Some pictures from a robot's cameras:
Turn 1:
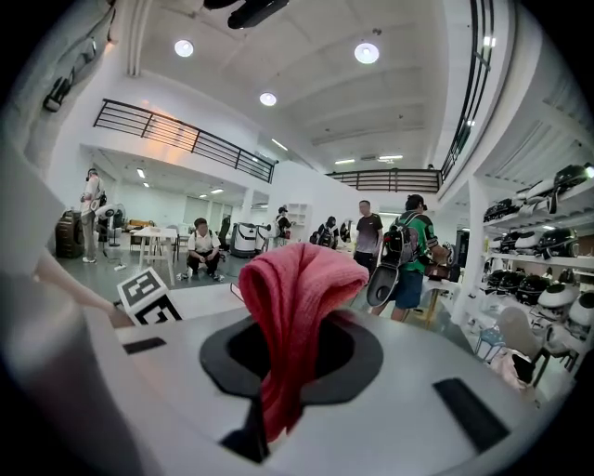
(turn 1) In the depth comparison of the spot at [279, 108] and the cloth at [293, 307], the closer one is the cloth at [293, 307].
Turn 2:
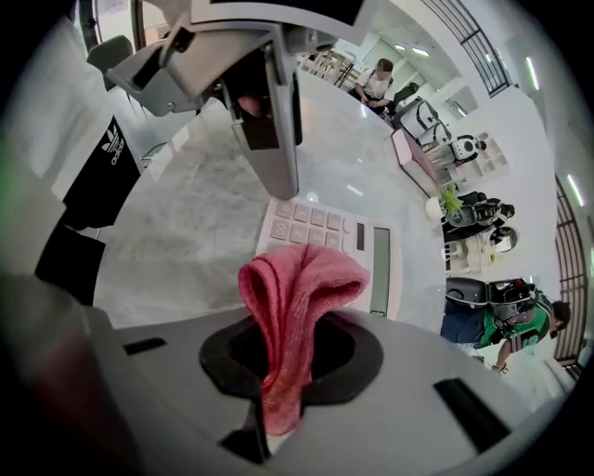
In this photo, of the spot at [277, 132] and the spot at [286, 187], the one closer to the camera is the spot at [277, 132].
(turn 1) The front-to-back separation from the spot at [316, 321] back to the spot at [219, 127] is 3.5 m.
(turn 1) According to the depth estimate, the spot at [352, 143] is 5.3 m from the camera.
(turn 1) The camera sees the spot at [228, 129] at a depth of 3.8 m.
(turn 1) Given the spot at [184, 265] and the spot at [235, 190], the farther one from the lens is the spot at [235, 190].
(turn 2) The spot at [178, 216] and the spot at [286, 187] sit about 0.1 m from each other.
